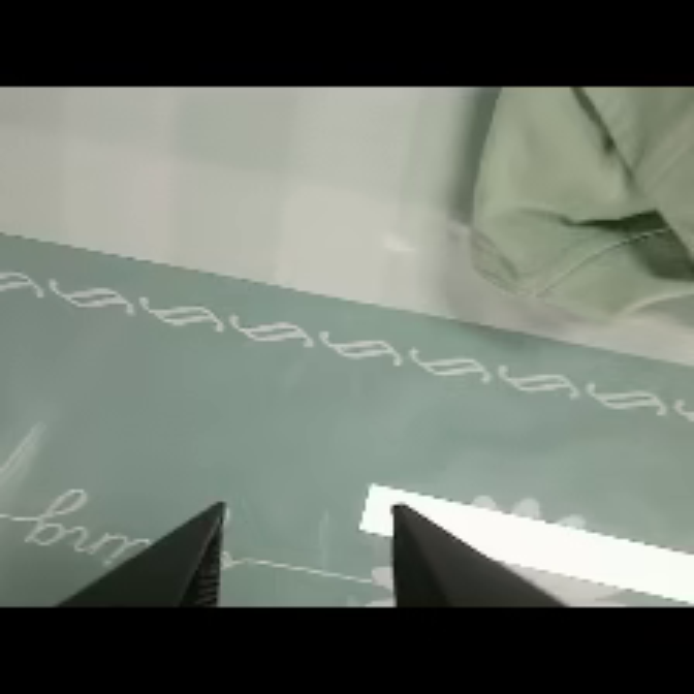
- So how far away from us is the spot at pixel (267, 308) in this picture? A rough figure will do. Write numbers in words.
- twenty-eight centimetres
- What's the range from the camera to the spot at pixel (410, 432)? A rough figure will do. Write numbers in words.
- thirty centimetres
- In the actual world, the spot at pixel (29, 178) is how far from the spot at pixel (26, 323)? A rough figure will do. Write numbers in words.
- six centimetres
